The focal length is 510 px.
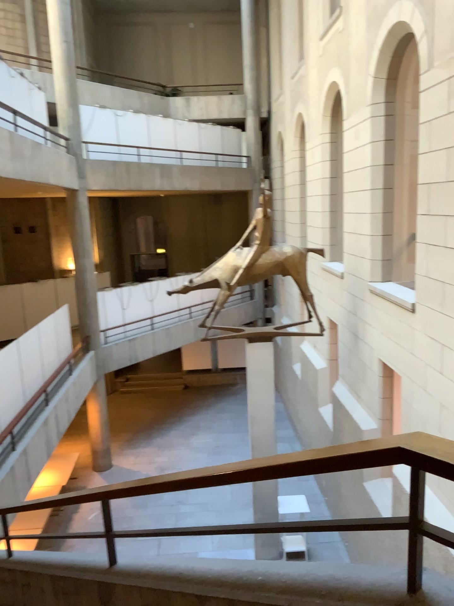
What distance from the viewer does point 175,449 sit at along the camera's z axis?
2.37 m

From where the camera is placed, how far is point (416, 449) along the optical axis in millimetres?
1301

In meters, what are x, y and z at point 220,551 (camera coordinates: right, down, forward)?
(-0.03, 1.08, 2.13)

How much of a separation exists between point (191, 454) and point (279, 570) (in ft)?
2.15

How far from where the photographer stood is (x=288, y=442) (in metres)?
2.01

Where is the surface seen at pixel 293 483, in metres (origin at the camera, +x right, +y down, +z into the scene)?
(0.24, 0.66, 1.79)

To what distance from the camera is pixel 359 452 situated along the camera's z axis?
142 centimetres

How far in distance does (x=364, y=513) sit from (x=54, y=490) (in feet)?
7.48

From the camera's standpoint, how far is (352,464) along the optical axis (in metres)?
1.44

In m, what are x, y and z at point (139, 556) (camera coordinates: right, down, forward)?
(-0.47, 1.41, 2.75)

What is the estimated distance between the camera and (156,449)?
8.03 feet

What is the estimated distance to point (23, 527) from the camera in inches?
139

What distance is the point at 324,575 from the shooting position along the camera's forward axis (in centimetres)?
161

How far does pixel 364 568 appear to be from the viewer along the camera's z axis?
1.61 meters
